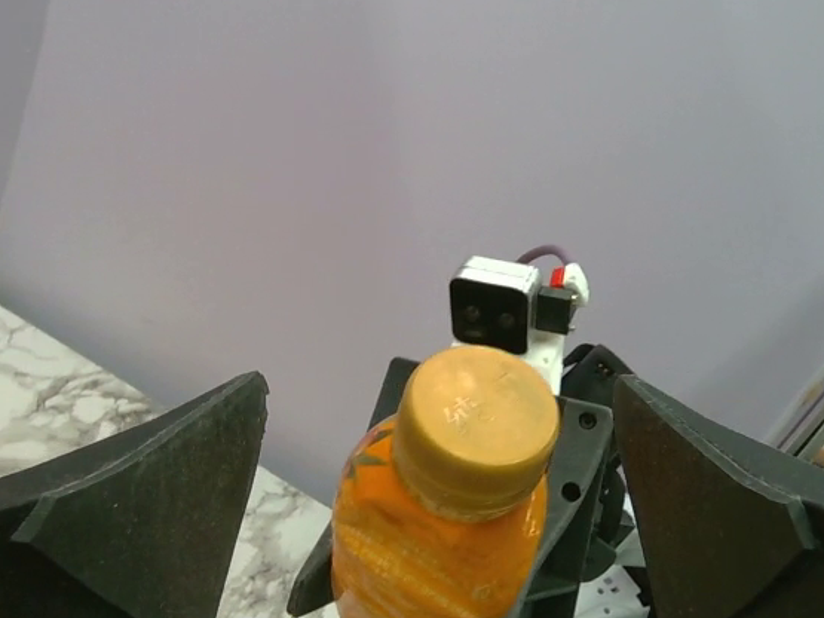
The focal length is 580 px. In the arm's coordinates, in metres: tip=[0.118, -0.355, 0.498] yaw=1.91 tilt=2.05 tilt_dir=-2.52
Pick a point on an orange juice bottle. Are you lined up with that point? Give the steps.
Orange juice bottle: at (438, 516)
Spot straight below the gripper: (399, 457)
Error right in the picture ≈ 0.014 m
Error up in the picture ≈ -0.012 m
Picture right, in the arm's axes = (cos(yaw), sin(yaw)) = (cos(1.91), sin(1.91)) = (-0.333, 0.943)
Picture up, in the arm's axes = (-sin(yaw), cos(yaw)) = (-0.943, -0.333)
Move = error right × picture right + error up × picture up = 0.014 × (-0.333, 0.943) + (-0.012) × (-0.943, -0.333) = (0.007, 0.017) m
New position = tip + move = (0.118, -0.355) + (0.007, 0.017) = (0.125, -0.338) m
Distance to move = √(0.007² + 0.017²) = 0.018 m
Lined up (within 0.02 m)? 0.018 < 0.02, so yes
